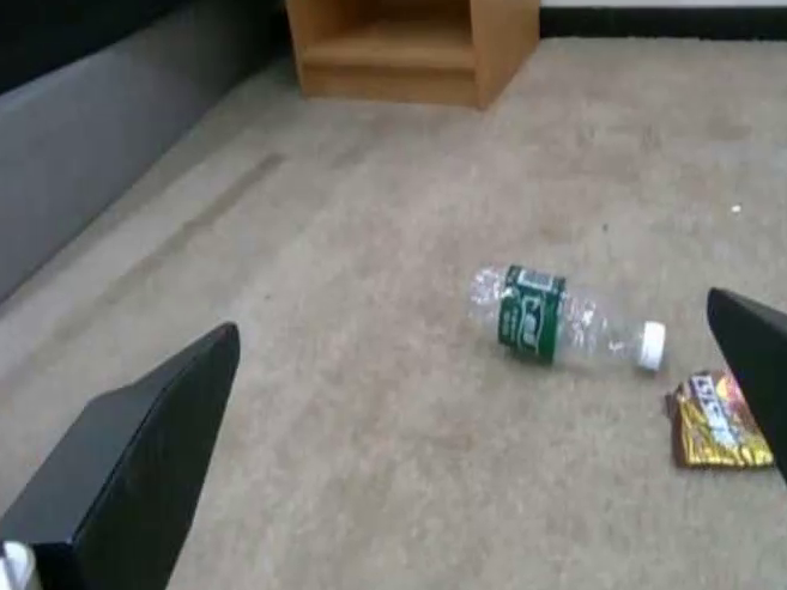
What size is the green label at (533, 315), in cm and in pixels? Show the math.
Physical span ≈ 5.4 cm
Opposite edges: (499, 310), (558, 319)
Span in pixels = √((558 − 499)² + (319 − 310)²) = 60 px
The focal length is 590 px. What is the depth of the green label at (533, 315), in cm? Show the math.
Distance = focal length × physical span ÷ span in pixels = 590 × 5.4 ÷ 60 = 53.1 cm
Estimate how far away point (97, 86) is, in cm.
90.9
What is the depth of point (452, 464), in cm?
49.6
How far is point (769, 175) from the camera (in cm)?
74.9
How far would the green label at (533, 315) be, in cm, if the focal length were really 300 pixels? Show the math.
Distance = focal length × physical span ÷ span in pixels = 300 × 5.4 ÷ 60 = 27.0 cm
